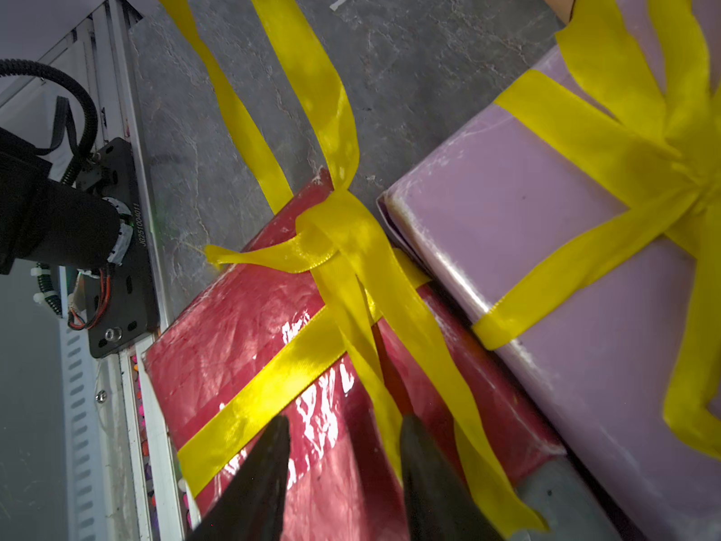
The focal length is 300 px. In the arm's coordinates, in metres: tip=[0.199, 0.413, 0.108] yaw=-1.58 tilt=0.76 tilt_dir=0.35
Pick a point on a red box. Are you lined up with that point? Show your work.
Red box: at (244, 328)
Going straight down, the gripper lands at: (360, 421)
Gap right in the image ≈ -0.055 m
Gap up in the image ≈ 0.031 m
Image right, in the arm's axes = (cos(yaw), sin(yaw)) = (cos(-1.58), sin(-1.58)) = (-0.009, -1.000)
Image up, in the arm's axes = (-sin(yaw), cos(yaw)) = (1.000, -0.009)
Move = gap right × image right + gap up × image up = -0.055 × (-0.009, -1.000) + 0.031 × (1.000, -0.009) = (0.031, 0.055) m
New position = tip + move = (0.199, 0.413) + (0.031, 0.055) = (0.230, 0.468) m
Distance to move = √(0.031² + 0.055²) = 0.063 m
Lined up (within 0.02 m)? 0.063 ≥ 0.02, so no
